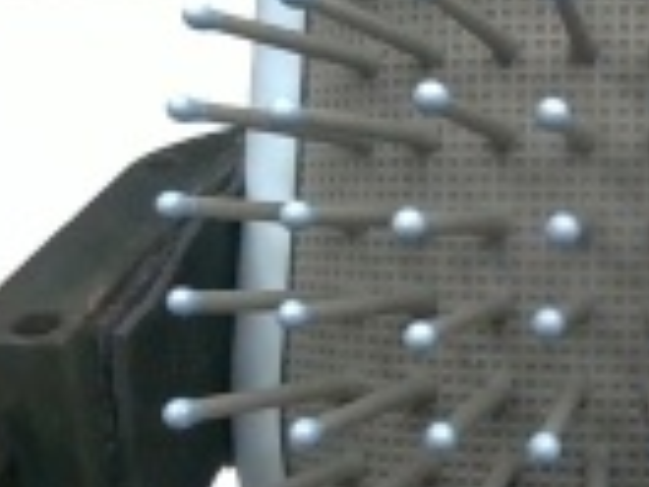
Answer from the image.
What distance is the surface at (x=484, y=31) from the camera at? From the look of it, the surface at (x=484, y=31) is 87 mm from the camera.
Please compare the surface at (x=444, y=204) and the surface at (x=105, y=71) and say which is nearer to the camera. Between the surface at (x=105, y=71) and the surface at (x=444, y=204), the nearer to the camera turns out to be the surface at (x=444, y=204).
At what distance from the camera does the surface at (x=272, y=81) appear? The depth at the surface at (x=272, y=81) is 96 mm.
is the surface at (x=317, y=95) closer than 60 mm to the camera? No.
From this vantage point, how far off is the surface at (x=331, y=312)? The surface at (x=331, y=312) sits 88 mm from the camera.
